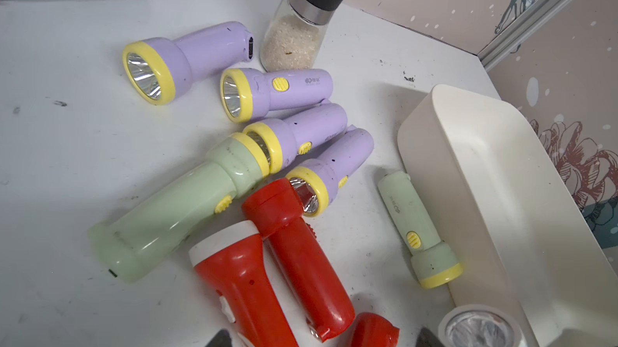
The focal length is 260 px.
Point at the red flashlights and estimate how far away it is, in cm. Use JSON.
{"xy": [301, 261], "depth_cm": 20.2}
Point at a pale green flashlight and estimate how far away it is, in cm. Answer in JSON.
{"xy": [416, 226], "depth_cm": 27.9}
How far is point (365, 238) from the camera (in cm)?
28.2
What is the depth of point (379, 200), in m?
0.31
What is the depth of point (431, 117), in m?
0.31
